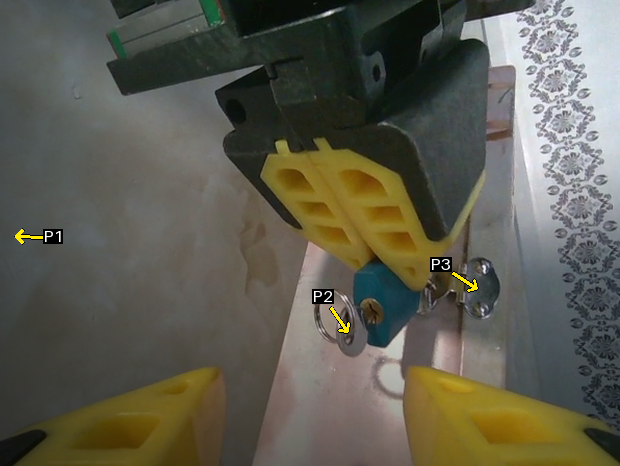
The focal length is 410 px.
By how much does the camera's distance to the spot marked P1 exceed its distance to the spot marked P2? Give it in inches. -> Around 2.1 in.
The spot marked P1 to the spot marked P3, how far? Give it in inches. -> Around 7.2 in.
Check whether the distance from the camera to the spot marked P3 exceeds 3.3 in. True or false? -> True.
